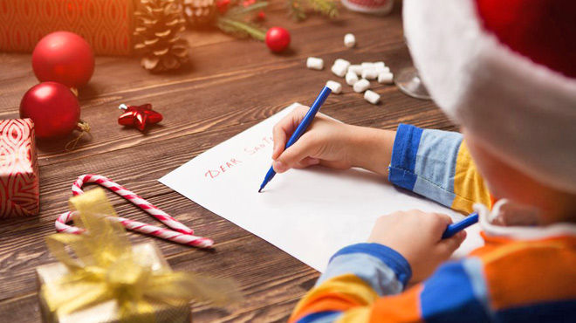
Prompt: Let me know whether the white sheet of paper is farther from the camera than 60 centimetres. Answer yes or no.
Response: yes

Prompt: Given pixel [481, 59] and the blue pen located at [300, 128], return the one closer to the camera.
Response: pixel [481, 59]

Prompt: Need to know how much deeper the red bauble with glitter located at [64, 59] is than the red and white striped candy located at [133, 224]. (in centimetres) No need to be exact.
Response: roughly 15 centimetres

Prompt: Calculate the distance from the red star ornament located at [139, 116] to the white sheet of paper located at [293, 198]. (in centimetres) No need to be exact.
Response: roughly 19 centimetres

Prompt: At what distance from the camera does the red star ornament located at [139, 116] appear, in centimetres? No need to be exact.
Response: roughly 91 centimetres

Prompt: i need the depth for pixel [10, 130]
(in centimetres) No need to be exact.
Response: roughly 83 centimetres

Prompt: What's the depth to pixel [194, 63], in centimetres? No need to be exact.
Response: roughly 105 centimetres

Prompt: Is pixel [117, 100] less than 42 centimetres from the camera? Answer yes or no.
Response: no

